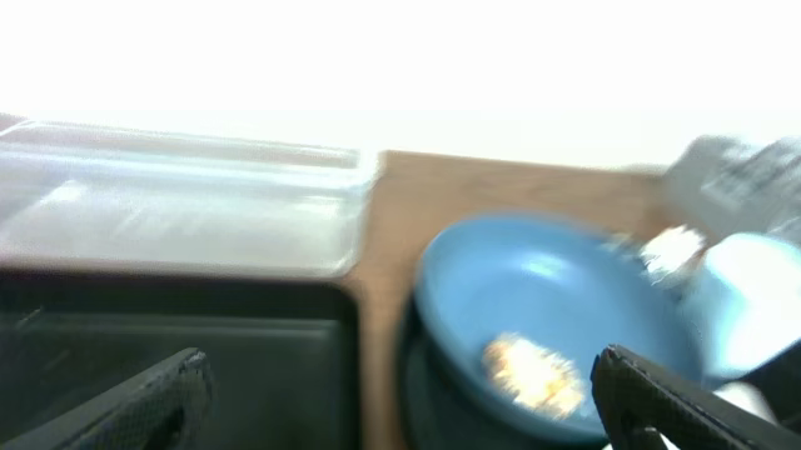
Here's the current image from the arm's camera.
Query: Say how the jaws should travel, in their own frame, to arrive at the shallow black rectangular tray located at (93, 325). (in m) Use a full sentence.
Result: The TCP reaches the shallow black rectangular tray located at (93, 325) after a tool-frame translation of 0.206 meters left, 0.105 meters down and 0.139 meters forward.
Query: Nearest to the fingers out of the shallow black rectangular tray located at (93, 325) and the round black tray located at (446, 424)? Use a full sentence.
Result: Of the shallow black rectangular tray located at (93, 325) and the round black tray located at (446, 424), the one the claw is nearest to is the round black tray.
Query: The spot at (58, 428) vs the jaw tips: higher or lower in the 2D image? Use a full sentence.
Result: In the 2D image, the spot at (58, 428) appears lower than the jaw tips.
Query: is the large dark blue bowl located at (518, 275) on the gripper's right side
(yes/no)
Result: yes
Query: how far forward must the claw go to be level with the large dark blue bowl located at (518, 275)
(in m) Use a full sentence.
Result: Along the tool axis, the large dark blue bowl located at (518, 275) sits beyond the tool tip by 0.239 meters.
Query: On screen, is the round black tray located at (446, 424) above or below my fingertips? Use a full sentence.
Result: In the frame, the round black tray located at (446, 424) is below the fingertips.
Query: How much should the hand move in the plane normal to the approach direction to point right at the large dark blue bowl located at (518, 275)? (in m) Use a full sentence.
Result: Aligning the claw with the large dark blue bowl located at (518, 275) in the gripper's frame takes 0.104 meters right and 0.130 meters down.
